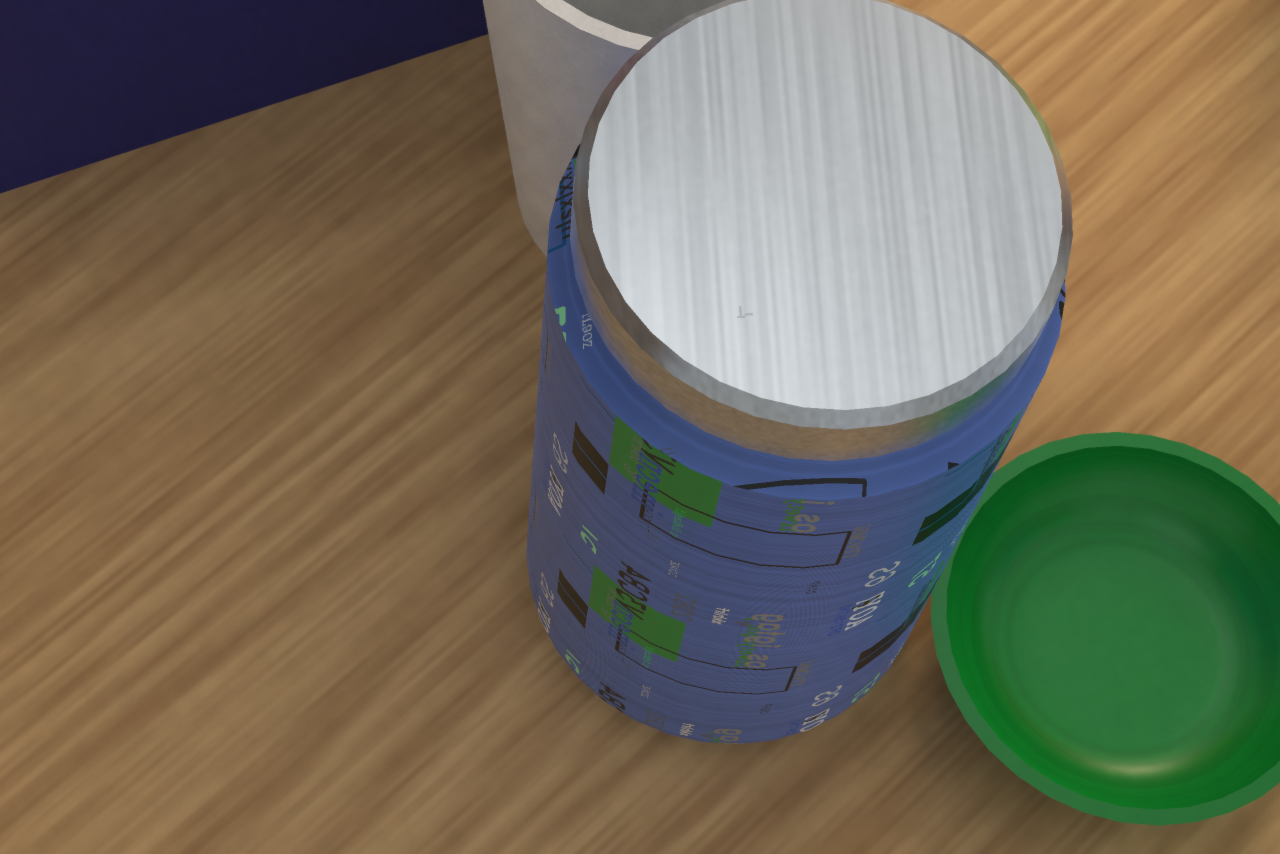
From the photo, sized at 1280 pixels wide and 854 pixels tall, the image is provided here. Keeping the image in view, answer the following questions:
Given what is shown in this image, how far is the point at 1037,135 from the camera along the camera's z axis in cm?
34.7

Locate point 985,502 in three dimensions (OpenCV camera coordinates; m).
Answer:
(0.067, 0.015, 0.465)

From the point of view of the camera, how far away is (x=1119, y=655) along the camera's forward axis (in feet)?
1.54

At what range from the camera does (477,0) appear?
509 millimetres

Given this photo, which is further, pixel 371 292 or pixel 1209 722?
pixel 371 292

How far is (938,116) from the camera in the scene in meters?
0.35

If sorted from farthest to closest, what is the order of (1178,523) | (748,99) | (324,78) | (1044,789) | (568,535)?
(324,78)
(1178,523)
(1044,789)
(568,535)
(748,99)

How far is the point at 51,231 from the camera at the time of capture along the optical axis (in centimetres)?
49.5

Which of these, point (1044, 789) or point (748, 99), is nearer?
point (748, 99)

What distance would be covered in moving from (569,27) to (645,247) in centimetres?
7.3

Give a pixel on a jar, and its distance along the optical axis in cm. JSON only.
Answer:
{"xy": [782, 354], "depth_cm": 33.0}

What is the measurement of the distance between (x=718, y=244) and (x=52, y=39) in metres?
0.18

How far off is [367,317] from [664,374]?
0.17 m

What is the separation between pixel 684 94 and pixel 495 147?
169mm

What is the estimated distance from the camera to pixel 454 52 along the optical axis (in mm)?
520

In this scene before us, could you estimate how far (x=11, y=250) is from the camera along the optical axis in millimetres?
493

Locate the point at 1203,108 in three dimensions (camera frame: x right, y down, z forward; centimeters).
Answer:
(12.4, -7.0, 52.7)

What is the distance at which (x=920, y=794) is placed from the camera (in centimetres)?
45.9
